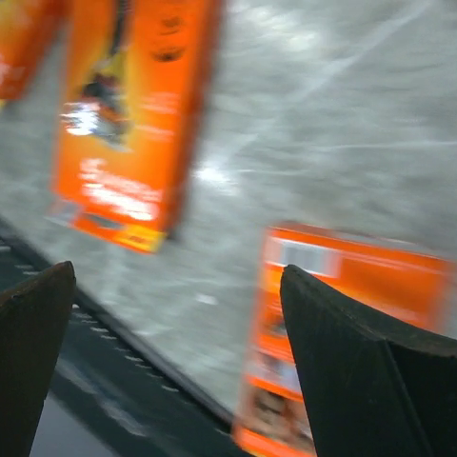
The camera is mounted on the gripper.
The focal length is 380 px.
If this image were displayed mirrored, would the smaller orange blister pack at x=388, y=275 show up on the left or right half?

left

With the camera turning rightward, would whatever is at the centre of the current view leave the shot later or earlier than the marble at x=345, y=118?

earlier

Suppose a fan blew on the smaller orange blister pack at x=388, y=275 from the side that faces away from the centre of the picture. Which way would it get pushed, right or left?

left

